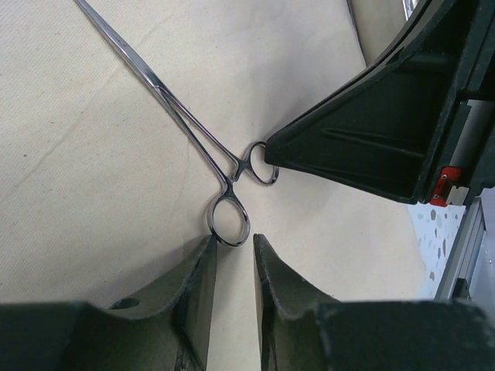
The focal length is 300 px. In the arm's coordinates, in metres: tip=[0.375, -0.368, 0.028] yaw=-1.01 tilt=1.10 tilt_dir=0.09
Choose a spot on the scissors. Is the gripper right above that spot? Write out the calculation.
Scissors: at (158, 89)
Where the gripper would land: (224, 236)
Error right in the image ≈ -0.039 m
Error up in the image ≈ 0.066 m
Image right, in the arm's axes = (cos(yaw), sin(yaw)) = (cos(-1.01), sin(-1.01)) = (0.532, -0.847)
Image up, in the arm's axes = (-sin(yaw), cos(yaw)) = (0.847, 0.532)
Move = error right · image right + error up · image up = -0.039 · (0.532, -0.847) + 0.066 · (0.847, 0.532) = (0.035, 0.068) m
Goal = tip + move = (0.375, -0.368) + (0.035, 0.068) = (0.410, -0.300) m
Distance to move = √(0.035² + 0.068²) = 0.076 m
Lined up (within 0.02 m)? 0.076 ≥ 0.02, so no
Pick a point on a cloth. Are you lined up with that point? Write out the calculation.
Cloth: at (107, 189)
Where the gripper would land: (224, 236)
Error right in the image ≈ -0.058 m
Error up in the image ≈ 0.021 m
Image right, in the arm's axes = (cos(yaw), sin(yaw)) = (cos(-1.01), sin(-1.01)) = (0.532, -0.847)
Image up, in the arm's axes = (-sin(yaw), cos(yaw)) = (0.847, 0.532)
Move = error right · image right + error up · image up = -0.058 · (0.532, -0.847) + 0.021 · (0.847, 0.532) = (-0.013, 0.060) m
Goal = tip + move = (0.375, -0.368) + (-0.013, 0.060) = (0.362, -0.308) m
Distance to move = √((-0.013)² + 0.060²) = 0.061 m
Lined up (within 0.02 m)? 0.061 ≥ 0.02, so no
